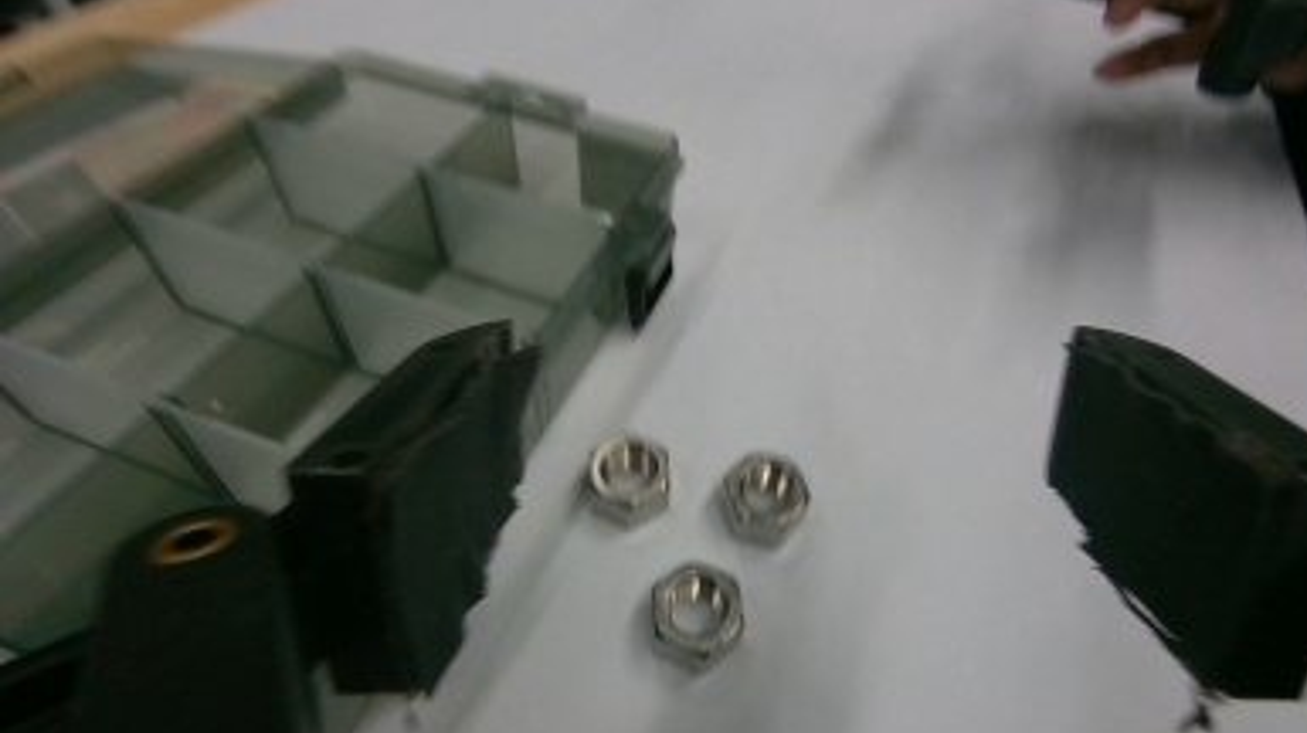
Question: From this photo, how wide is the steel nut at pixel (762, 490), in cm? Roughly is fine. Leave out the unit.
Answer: 2

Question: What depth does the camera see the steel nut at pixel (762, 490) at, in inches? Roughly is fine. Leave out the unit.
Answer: 8

